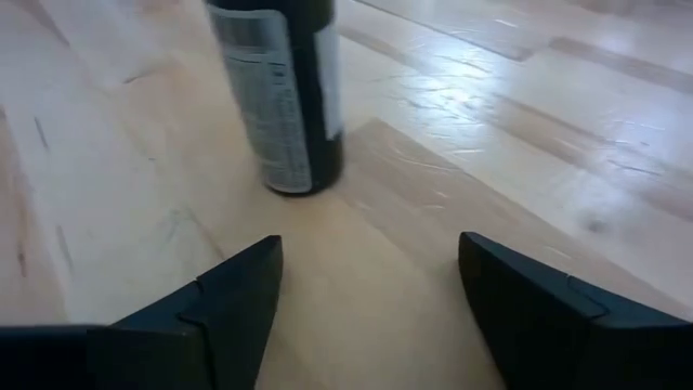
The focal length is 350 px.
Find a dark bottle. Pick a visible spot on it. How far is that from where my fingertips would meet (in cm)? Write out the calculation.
Where the fingertips would meet: at (378, 253), depth ≈ 10.9 cm
Dark bottle: at (284, 88), depth ≈ 9.6 cm
Ahead = object depth - fingertip depth = 9.6 - 10.9 = -1.3 cm
Right of the fingertips ≈ -2.7 cm
Down from the fingertips ≈ -4.7 cm
Total distance = √(ahead² + right² + down²) = √((-1.3)² + (-2.7)² + (-4.7)²) = 5.6 cm
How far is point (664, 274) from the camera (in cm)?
9.6
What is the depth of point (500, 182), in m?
0.12
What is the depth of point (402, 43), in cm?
18.8
